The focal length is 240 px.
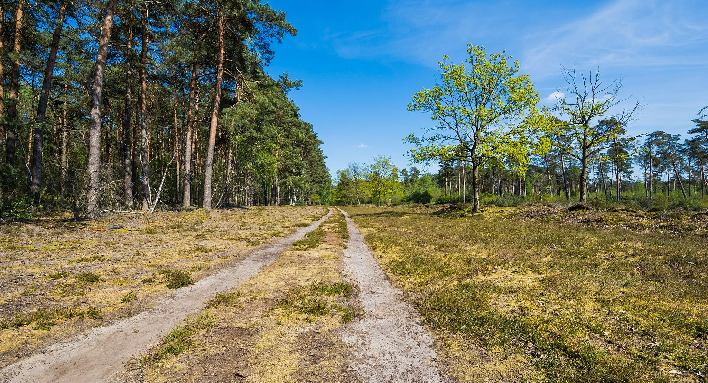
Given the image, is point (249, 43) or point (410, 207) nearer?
point (249, 43)

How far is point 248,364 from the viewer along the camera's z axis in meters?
2.74

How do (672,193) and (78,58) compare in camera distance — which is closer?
(78,58)

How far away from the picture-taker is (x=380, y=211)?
123 feet

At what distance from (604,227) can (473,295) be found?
44.0 ft

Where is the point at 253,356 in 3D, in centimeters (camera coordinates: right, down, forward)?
(-120, 197, 289)

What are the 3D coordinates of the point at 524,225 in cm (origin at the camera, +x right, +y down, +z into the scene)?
(1005, 201, 1430)

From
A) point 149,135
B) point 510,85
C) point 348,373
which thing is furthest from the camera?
point 149,135

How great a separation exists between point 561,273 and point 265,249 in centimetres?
914

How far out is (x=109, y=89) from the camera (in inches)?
731

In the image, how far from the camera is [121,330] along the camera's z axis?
3.50m

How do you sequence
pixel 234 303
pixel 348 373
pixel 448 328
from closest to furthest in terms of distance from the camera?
pixel 348 373 < pixel 448 328 < pixel 234 303

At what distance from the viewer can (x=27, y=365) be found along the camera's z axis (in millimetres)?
2611

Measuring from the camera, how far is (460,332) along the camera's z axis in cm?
355

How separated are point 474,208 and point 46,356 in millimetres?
24127

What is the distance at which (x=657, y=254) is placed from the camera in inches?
280

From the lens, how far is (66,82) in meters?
20.9

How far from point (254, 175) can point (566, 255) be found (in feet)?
115

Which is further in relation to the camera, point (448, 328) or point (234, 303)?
point (234, 303)

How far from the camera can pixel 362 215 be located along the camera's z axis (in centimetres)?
2983

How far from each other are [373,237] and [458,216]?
13.0 meters

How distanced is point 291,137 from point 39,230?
32.6 meters

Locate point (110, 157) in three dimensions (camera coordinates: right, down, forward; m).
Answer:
(-24.78, -3.44, 24.72)
